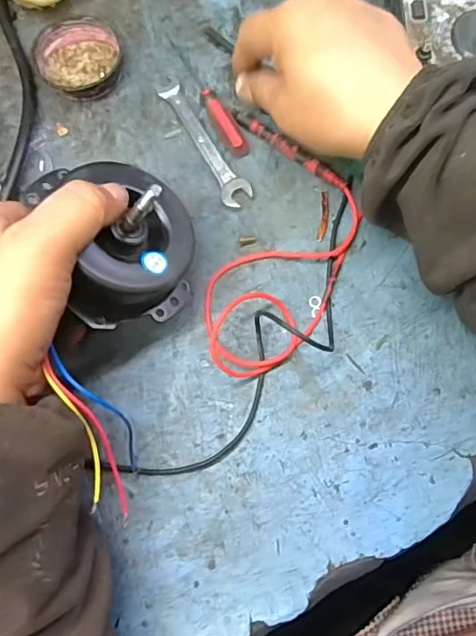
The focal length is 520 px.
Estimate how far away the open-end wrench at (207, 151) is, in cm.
37.3
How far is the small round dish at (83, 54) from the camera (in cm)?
38.4
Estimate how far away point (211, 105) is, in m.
0.374
